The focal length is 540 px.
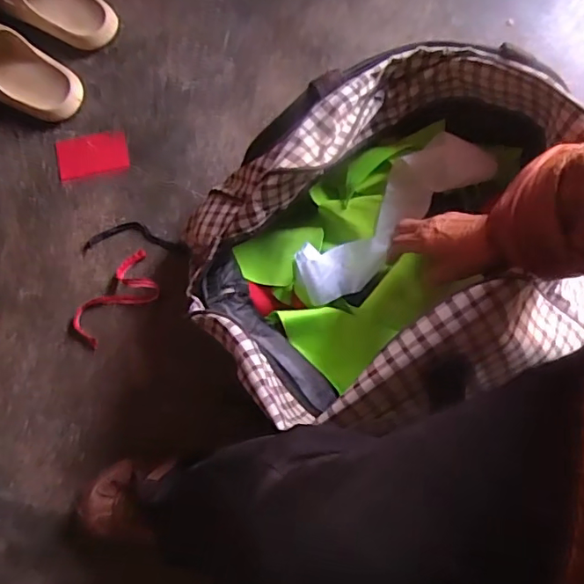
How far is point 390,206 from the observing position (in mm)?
647

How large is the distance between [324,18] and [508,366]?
1.855 feet

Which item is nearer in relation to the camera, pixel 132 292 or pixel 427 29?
pixel 132 292

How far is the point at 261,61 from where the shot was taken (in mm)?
803

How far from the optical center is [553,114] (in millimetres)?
532

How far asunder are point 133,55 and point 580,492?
2.594 feet

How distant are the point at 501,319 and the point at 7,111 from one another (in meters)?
0.721

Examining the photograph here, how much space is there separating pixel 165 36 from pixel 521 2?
20.76 inches

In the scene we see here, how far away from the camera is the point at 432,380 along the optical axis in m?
0.495

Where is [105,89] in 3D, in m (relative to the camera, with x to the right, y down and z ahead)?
(-0.272, -0.297, 0.791)

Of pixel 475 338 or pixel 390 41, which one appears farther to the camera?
pixel 390 41

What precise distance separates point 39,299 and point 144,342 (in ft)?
0.535

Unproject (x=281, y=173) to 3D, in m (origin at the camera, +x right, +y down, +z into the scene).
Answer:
(-0.011, -0.119, 0.545)

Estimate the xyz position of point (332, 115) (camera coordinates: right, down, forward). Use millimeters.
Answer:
(43, -185, 567)

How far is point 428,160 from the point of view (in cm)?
63.4

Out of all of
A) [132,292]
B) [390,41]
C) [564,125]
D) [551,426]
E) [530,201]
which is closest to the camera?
[551,426]

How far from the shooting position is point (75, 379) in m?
0.703

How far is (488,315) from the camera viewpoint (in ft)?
1.531

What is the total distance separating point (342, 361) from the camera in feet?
2.103

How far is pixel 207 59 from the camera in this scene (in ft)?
2.636

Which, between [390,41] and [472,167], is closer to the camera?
[472,167]

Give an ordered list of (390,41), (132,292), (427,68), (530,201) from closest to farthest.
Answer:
(530,201) → (427,68) → (132,292) → (390,41)

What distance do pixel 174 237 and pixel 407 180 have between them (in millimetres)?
322
